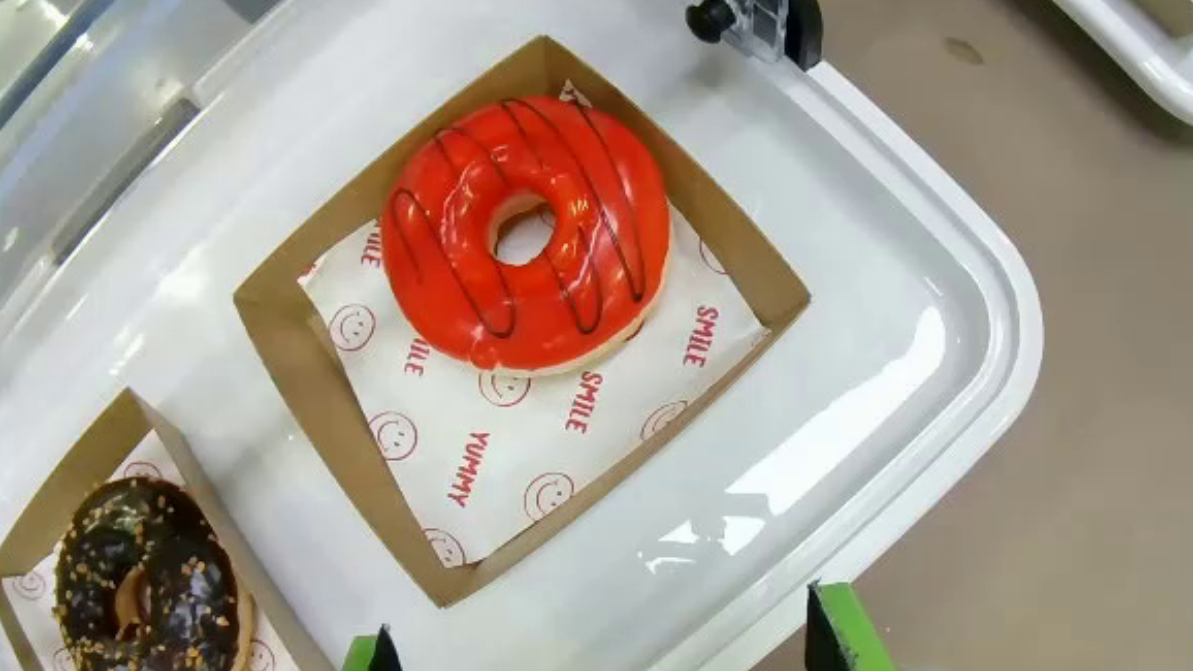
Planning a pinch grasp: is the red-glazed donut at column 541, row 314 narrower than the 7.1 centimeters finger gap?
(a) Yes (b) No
b
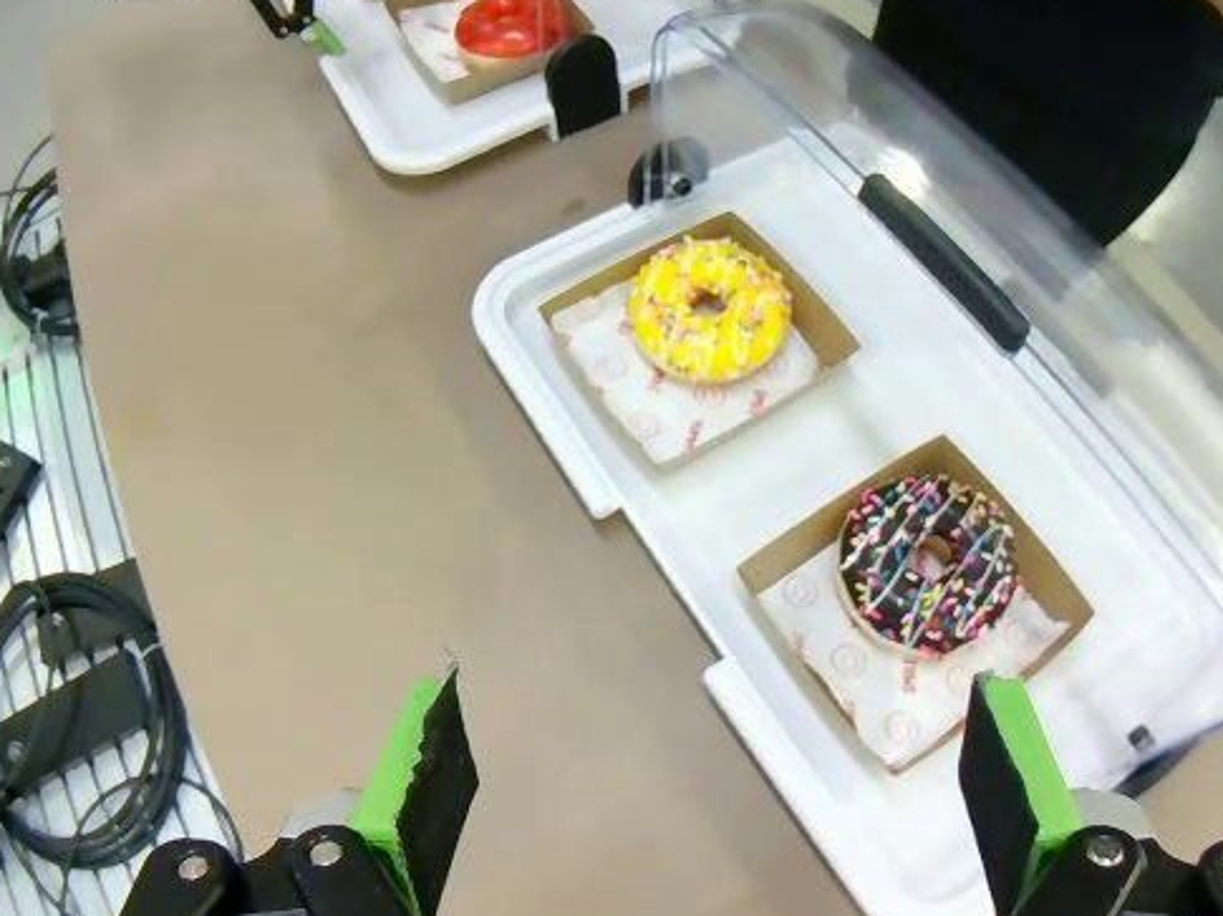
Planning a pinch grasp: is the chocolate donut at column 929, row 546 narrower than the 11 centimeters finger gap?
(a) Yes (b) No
a
